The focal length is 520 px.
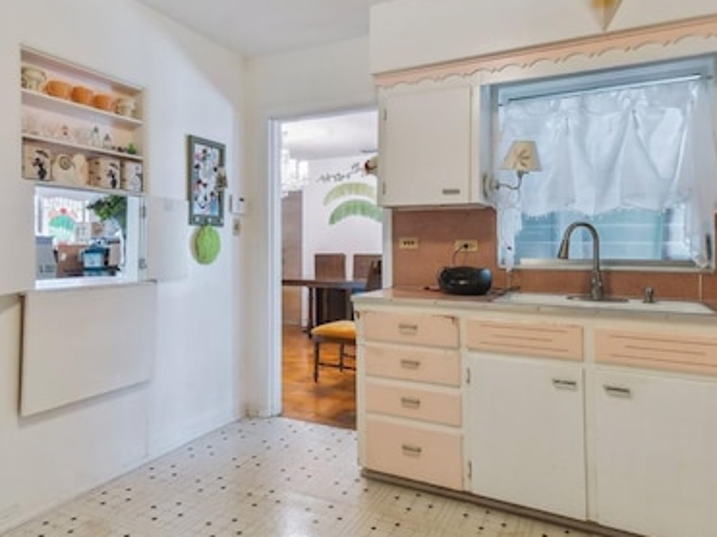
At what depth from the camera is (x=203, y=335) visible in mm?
3259

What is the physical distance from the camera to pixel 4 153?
6.65ft

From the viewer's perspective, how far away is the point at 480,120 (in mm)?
2707

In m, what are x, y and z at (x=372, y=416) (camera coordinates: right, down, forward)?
(0.05, 0.72, 2.68)

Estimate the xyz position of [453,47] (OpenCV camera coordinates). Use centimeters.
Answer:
(47, -114, 268)

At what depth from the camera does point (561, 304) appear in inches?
94.8

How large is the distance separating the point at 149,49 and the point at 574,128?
231 cm

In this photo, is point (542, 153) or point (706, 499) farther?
point (542, 153)

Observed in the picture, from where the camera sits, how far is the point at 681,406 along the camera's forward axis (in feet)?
6.99

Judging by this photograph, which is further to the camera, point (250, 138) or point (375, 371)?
point (250, 138)

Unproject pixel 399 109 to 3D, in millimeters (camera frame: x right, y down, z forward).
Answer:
(208, -873, 2834)

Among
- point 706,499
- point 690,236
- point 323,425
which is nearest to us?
point 706,499

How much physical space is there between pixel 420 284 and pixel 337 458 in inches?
42.5

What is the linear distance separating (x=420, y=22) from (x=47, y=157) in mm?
1982

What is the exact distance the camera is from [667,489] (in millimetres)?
2158

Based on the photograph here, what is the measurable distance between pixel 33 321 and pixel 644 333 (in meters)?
2.47

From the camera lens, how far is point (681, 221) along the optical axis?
2.65 meters

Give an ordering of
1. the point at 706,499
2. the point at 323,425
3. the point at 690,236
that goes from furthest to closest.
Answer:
1. the point at 323,425
2. the point at 690,236
3. the point at 706,499

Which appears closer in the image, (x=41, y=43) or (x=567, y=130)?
(x=41, y=43)

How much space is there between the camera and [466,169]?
2715 mm

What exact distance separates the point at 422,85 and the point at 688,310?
1.59m

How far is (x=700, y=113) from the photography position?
2.52 metres

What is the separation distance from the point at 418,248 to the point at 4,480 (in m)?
2.31
